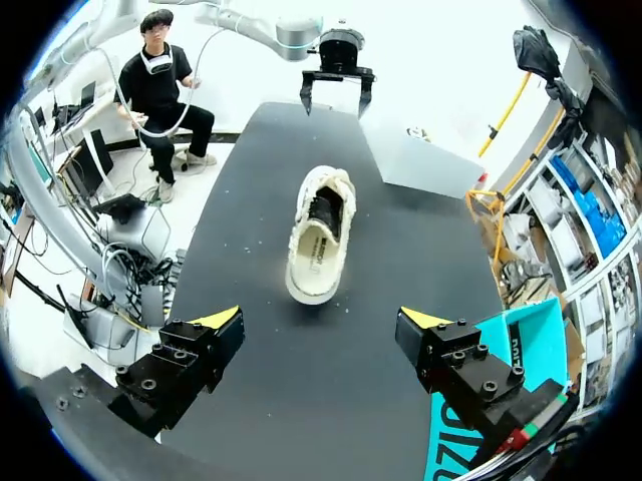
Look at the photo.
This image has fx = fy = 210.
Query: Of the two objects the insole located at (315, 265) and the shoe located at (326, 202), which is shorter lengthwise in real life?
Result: the insole
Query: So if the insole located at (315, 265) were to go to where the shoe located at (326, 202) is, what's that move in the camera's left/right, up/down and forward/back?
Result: right 1.6 cm / up 9.3 cm / forward 3.4 cm
